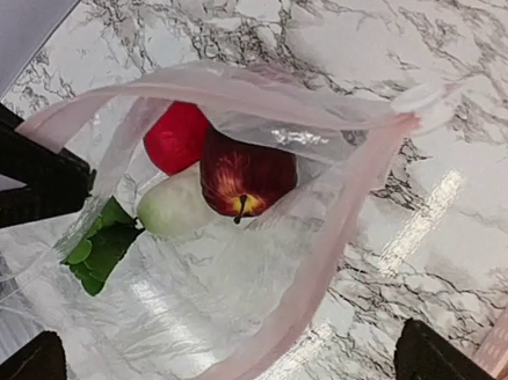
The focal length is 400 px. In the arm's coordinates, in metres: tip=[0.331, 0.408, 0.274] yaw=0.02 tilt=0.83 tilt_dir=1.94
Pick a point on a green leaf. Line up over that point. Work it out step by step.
Green leaf: pixel (82, 250)
Going straight down, the gripper lands at: (329, 297)
Offset right in the image ≈ -0.149 m
Offset up in the image ≈ 0.037 m
Image right, in the arm's axes = (cos(yaw), sin(yaw)) = (cos(0.02), sin(0.02)) = (1.000, 0.020)
Image up, in the arm's axes = (-sin(yaw), cos(yaw)) = (-0.020, 1.000)
Move = offset right × image right + offset up × image up = -0.149 × (1.000, 0.020) + 0.037 × (-0.020, 1.000) = (-0.150, 0.034) m
Target = tip + move = (0.331, 0.408) + (-0.150, 0.034) = (0.181, 0.442) m
Length of the move = √((-0.150)² + 0.034²) = 0.154 m
Already lined up (within 0.02 m)? 0.154 ≥ 0.02, so no
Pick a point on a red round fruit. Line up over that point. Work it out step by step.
Red round fruit: pixel (175, 140)
Going straight down, the gripper lands at: (329, 297)
Offset right in the image ≈ -0.114 m
Offset up in the image ≈ 0.136 m
Image right, in the arm's axes = (cos(yaw), sin(yaw)) = (cos(0.02), sin(0.02)) = (1.000, 0.020)
Image up, in the arm's axes = (-sin(yaw), cos(yaw)) = (-0.020, 1.000)
Move = offset right × image right + offset up × image up = -0.114 × (1.000, 0.020) + 0.136 × (-0.020, 1.000) = (-0.117, 0.134) m
Target = tip + move = (0.331, 0.408) + (-0.117, 0.134) = (0.214, 0.542) m
Length of the move = √((-0.117)² + 0.134²) = 0.178 m
Already lined up (within 0.02 m)? 0.178 ≥ 0.02, so no
